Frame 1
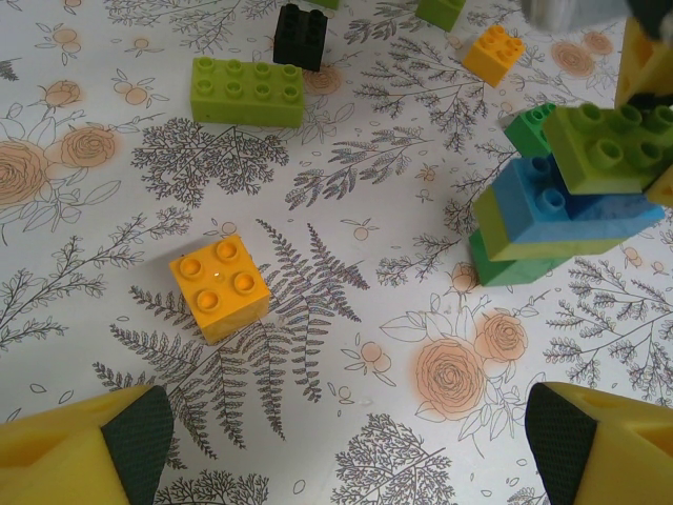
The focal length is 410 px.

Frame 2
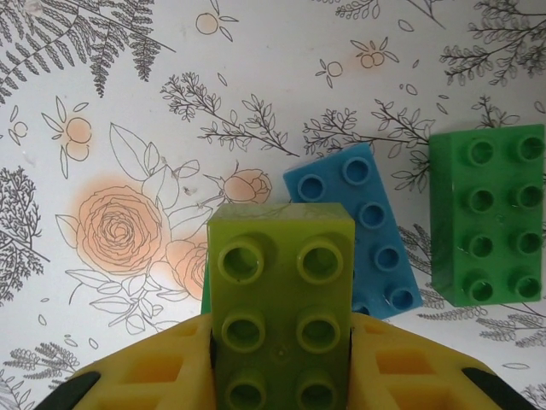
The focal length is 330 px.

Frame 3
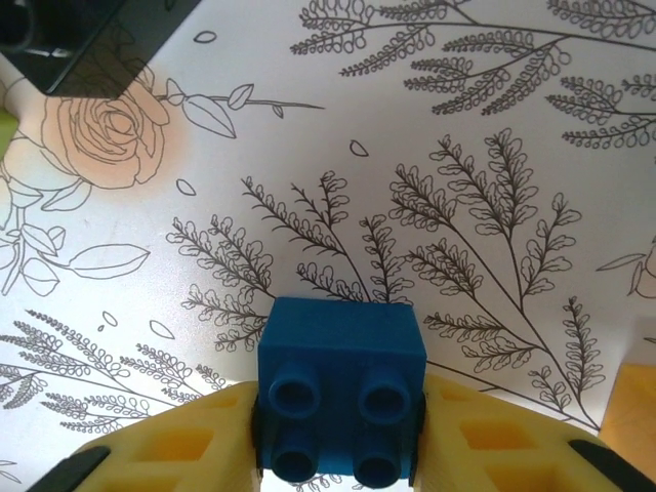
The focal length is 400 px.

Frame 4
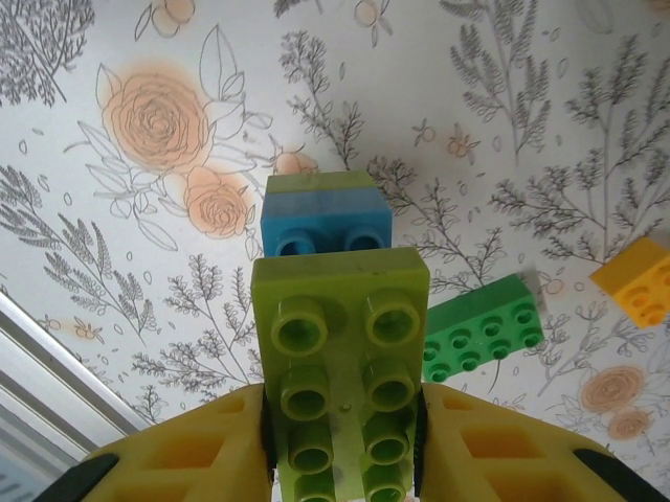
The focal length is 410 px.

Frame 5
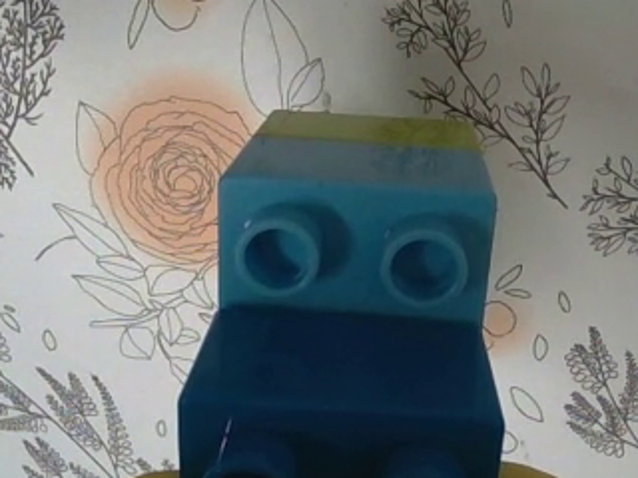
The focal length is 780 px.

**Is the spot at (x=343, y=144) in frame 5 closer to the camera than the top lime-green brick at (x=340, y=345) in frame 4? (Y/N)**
N

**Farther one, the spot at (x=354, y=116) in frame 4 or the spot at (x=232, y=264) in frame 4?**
the spot at (x=232, y=264) in frame 4

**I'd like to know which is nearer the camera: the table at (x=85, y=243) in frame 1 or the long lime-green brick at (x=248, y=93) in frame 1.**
the table

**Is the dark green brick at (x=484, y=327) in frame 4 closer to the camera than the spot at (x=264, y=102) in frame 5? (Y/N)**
N

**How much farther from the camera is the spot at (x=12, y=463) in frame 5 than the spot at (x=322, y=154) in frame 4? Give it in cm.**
3.0cm

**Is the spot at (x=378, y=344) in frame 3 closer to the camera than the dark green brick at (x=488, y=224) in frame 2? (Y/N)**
Y

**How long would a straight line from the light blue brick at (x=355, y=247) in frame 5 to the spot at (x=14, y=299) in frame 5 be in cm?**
about 12.3cm

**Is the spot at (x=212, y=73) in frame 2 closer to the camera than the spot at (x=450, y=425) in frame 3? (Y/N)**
N

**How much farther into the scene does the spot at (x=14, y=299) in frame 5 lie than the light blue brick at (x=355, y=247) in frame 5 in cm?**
about 9.6cm

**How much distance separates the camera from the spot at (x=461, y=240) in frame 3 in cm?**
about 8.5cm

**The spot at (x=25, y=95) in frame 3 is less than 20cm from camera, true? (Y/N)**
Y

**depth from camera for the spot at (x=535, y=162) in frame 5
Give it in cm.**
about 16.0cm

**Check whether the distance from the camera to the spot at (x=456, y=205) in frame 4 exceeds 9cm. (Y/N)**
Y

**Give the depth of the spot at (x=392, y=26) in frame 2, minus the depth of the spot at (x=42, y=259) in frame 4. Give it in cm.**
-6.1cm

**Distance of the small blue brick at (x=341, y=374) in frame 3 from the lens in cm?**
about 7.5cm

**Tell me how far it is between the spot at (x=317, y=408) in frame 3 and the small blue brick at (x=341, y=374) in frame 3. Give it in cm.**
about 0.8cm

